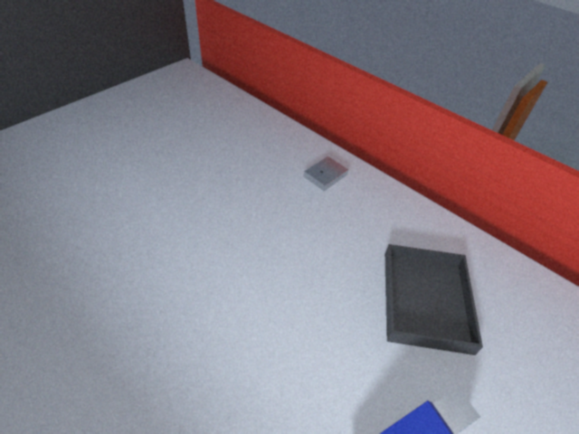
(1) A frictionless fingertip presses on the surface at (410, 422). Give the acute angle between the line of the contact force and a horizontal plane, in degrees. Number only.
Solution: 60
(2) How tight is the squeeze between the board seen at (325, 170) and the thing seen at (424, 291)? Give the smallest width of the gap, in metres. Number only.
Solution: 0.19
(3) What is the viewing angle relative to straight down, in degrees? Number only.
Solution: 42
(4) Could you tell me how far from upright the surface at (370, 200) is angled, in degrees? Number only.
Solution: 90
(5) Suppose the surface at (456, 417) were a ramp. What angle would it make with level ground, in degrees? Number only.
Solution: 0
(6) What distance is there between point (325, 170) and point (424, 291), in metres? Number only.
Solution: 0.33
